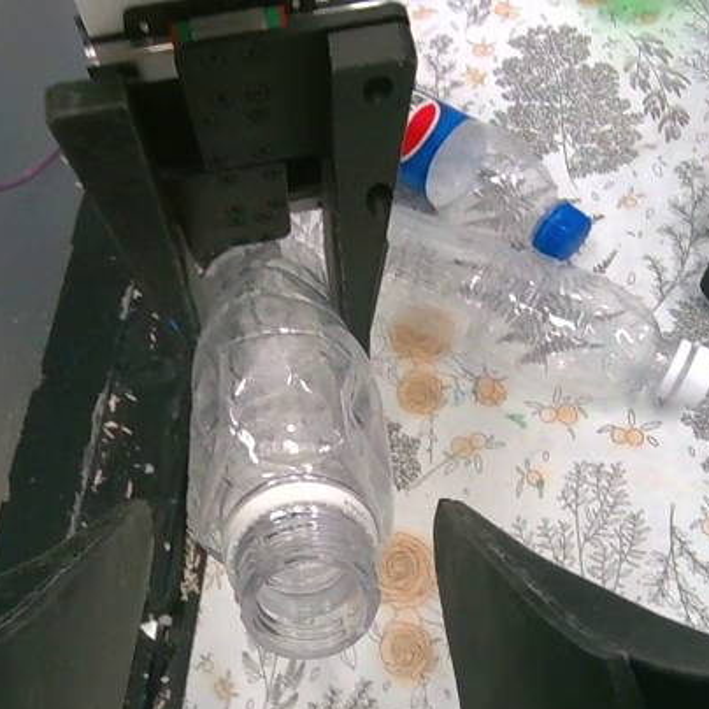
Setting something down next to the bottle at (476, 171) but not between the bottle at (476, 171) and the white cap at (694, 367), which side of the bottle at (476, 171) should it go, left or right? -> left
To find the bottle at (476, 171) in the image after spotting the white cap at (694, 367), should I look right or left? -> left
A graduated filter darkens the photo progressively toward its bottom edge. Which of the white cap at (694, 367) or the bottle at (476, 171) gets darkened more? -> the white cap
